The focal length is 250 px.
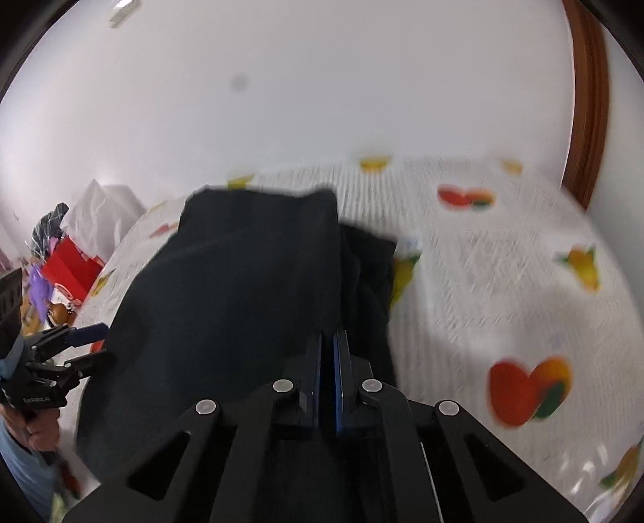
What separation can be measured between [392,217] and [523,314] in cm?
17.8

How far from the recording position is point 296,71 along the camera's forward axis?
29.0 cm

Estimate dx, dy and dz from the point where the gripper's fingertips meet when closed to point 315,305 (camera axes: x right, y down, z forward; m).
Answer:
(-0.008, -0.018, 0.020)

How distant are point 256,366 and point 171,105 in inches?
19.24

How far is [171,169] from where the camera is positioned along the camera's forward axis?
1.427 feet

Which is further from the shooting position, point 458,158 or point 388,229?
point 458,158

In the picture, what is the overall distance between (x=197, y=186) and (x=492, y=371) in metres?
0.58

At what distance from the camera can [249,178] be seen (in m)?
0.44

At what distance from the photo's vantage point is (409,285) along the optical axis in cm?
21.2

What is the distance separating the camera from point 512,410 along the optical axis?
0.12 meters

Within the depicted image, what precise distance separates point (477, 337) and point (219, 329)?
0.643 ft

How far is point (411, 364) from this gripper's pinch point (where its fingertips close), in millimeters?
76

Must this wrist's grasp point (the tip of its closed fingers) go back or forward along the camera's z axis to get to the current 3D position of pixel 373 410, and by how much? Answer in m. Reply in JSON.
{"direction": "back", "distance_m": 0.057}

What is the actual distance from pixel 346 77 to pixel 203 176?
13.42 inches

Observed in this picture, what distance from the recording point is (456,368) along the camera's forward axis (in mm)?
154

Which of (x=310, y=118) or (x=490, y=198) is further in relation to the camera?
(x=310, y=118)

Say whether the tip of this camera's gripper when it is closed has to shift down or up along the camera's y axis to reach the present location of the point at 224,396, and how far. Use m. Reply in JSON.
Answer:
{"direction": "down", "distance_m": 0.046}

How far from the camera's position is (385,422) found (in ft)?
0.20

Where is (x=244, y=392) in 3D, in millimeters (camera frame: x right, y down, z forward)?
(-53, 76, 142)

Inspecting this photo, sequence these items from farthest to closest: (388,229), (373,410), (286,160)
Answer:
(286,160), (388,229), (373,410)

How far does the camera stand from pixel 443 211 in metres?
0.27

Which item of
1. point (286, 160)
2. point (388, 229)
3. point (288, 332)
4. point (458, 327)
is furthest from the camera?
point (286, 160)

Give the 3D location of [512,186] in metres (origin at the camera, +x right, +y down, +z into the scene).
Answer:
(0.278, -0.130, 0.282)

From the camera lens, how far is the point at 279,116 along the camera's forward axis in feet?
1.16

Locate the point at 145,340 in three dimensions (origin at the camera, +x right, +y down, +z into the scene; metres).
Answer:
(-0.170, 0.062, 0.182)

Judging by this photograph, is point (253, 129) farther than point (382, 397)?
Yes

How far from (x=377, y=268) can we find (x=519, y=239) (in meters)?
0.18
